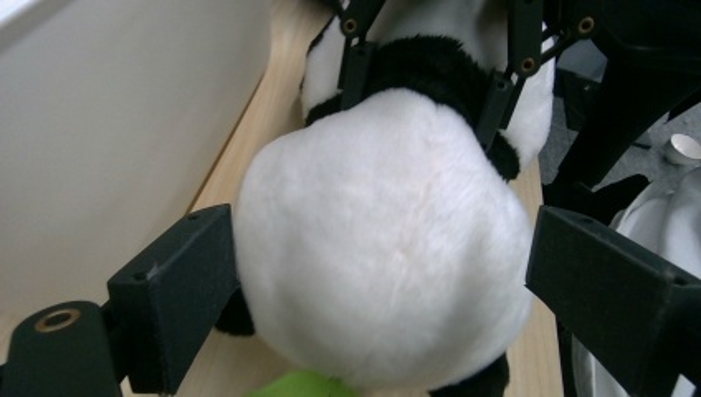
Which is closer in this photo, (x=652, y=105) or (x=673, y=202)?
(x=673, y=202)

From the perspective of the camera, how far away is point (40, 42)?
9.9 centimetres

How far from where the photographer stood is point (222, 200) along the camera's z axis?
9.22 inches

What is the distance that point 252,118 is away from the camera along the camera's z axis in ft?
0.895

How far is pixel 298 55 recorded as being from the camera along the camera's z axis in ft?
1.036

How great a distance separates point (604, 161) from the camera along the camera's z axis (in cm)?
48.0

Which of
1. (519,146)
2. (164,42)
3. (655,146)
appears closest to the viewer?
(164,42)

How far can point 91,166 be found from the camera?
13.2 centimetres

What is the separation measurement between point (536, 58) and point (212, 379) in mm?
212

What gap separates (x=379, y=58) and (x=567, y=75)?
1540mm

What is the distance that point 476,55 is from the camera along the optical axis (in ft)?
0.532

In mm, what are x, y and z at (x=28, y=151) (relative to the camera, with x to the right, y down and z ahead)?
(-95, -14, 106)

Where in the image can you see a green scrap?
(301,387)

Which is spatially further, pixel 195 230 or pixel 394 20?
pixel 394 20

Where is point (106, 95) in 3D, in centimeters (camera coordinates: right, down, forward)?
(-8.8, -3.8, 12.9)

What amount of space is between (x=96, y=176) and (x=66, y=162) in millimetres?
16

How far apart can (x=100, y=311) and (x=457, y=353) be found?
0.346ft

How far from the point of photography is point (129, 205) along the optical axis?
0.538 ft
